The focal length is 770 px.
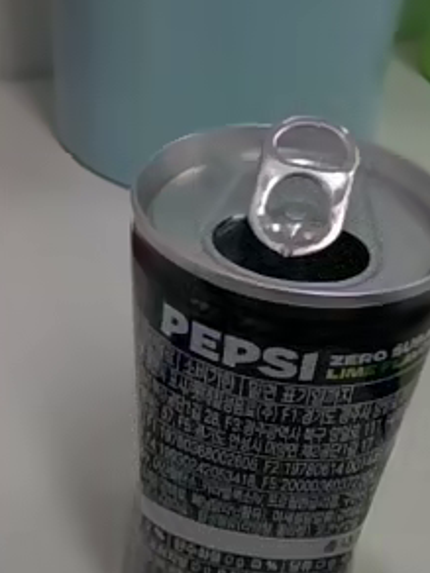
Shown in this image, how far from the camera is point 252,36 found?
28.2cm

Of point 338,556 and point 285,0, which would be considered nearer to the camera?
point 338,556

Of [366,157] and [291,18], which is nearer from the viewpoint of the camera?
[366,157]

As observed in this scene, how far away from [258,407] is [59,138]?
0.880ft

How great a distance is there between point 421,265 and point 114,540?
112 mm

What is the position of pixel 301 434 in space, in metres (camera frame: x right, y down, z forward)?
(0.013, 0.022, 0.115)

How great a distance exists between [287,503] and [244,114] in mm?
203

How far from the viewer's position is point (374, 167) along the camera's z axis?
0.131 meters

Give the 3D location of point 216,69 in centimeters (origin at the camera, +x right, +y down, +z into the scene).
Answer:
(0.1, -8.1, 28.9)

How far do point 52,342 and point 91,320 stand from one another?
1.7cm

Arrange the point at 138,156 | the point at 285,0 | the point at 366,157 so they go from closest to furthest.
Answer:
1. the point at 366,157
2. the point at 285,0
3. the point at 138,156

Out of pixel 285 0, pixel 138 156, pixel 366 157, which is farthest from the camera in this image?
pixel 138 156

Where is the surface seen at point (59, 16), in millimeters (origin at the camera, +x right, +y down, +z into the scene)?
(-64, -111, 317)

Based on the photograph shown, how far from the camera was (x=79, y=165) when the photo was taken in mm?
342

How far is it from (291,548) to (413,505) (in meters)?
0.079

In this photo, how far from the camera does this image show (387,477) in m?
0.207

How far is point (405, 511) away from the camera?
0.651 ft

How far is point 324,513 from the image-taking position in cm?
12.6

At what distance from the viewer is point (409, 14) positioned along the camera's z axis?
495 millimetres

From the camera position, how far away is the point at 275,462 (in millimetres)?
119

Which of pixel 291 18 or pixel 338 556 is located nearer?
pixel 338 556

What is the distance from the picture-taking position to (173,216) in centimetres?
11.7

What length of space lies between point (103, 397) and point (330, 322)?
136 millimetres
